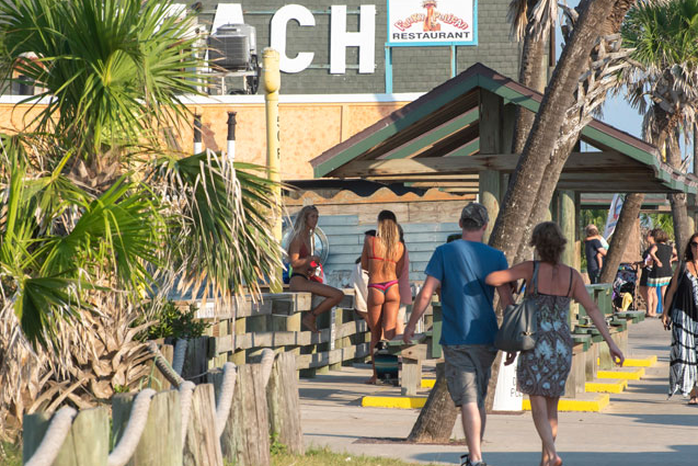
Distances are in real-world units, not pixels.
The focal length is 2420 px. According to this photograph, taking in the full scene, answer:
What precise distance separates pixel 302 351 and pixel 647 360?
21.4 ft

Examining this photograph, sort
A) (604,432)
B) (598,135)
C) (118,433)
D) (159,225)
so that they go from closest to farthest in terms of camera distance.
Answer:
(118,433), (159,225), (604,432), (598,135)

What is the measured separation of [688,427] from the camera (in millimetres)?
22828

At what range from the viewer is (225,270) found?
1721 centimetres

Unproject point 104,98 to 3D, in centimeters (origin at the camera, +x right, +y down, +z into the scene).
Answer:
(-168, -93, 1673)

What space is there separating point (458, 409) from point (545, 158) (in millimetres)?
2229

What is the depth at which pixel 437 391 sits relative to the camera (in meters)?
19.1

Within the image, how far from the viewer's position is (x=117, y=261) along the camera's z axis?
15753 millimetres

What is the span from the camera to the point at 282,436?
1644cm

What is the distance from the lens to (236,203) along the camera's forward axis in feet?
55.4

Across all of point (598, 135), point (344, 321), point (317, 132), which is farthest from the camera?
point (317, 132)

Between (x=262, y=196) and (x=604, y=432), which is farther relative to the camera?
(x=604, y=432)

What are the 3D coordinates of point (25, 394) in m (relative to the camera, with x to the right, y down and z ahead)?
(-2.19, 1.09, 16.44)

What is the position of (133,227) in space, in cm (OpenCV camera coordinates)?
(-139, -4, 1561)

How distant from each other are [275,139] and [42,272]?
15.6m

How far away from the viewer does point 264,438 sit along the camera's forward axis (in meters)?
14.9

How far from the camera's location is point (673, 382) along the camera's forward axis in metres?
26.4

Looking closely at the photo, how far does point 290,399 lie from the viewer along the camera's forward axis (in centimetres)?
1652

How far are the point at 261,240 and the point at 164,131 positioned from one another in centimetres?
138

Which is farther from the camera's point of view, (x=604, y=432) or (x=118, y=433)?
(x=604, y=432)

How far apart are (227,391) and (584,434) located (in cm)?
789

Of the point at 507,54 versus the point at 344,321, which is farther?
the point at 507,54

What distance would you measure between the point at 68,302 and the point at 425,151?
1767 centimetres
